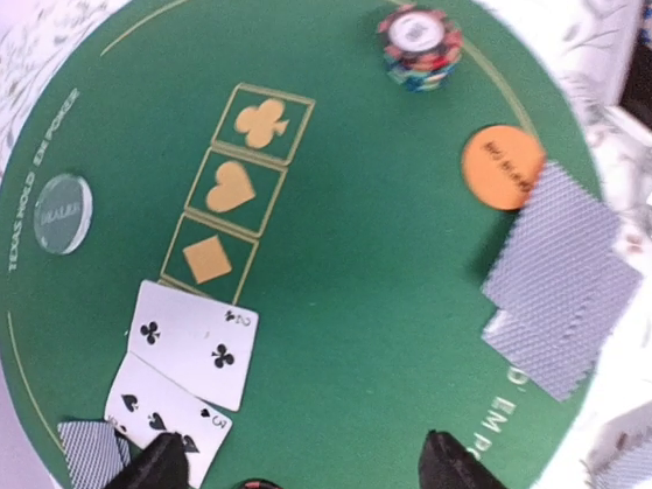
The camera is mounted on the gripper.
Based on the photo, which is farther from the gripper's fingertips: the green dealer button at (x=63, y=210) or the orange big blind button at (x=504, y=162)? green dealer button
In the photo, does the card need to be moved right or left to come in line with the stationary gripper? right
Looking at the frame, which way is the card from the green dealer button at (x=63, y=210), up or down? down
